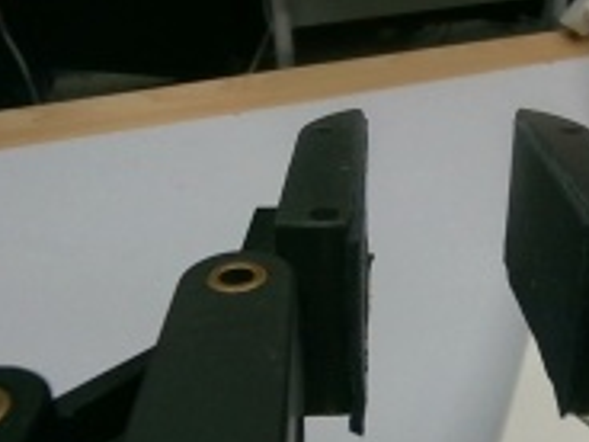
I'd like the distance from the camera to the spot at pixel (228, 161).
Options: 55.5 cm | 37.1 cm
37.1 cm
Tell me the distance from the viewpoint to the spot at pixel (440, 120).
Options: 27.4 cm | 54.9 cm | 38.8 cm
38.8 cm
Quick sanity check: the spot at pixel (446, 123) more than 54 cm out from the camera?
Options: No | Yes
No
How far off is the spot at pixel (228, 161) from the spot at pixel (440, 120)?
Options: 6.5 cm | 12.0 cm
12.0 cm
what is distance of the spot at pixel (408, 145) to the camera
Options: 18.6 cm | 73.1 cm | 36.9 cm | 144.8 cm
36.9 cm
